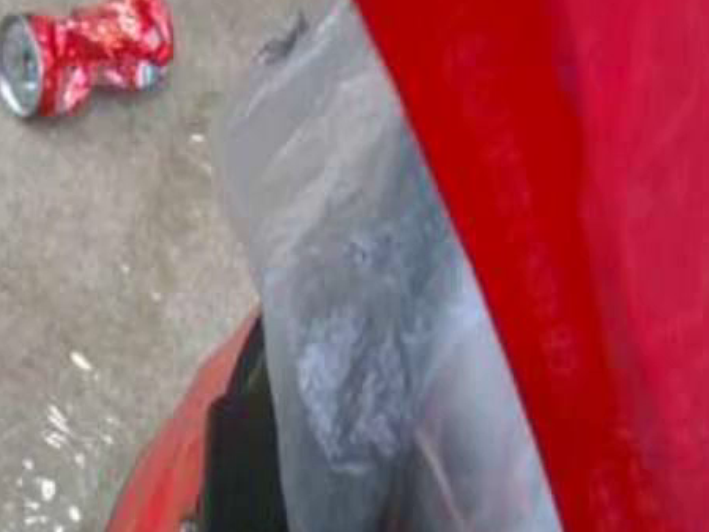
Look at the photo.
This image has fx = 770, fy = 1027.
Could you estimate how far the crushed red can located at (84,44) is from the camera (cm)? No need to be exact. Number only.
55
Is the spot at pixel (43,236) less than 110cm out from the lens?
Yes.
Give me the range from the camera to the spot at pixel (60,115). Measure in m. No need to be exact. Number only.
0.57
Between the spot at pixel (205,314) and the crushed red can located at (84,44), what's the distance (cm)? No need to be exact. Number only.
17
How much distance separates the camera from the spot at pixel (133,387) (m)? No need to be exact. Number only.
0.49
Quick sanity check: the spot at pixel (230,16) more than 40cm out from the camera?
Yes.
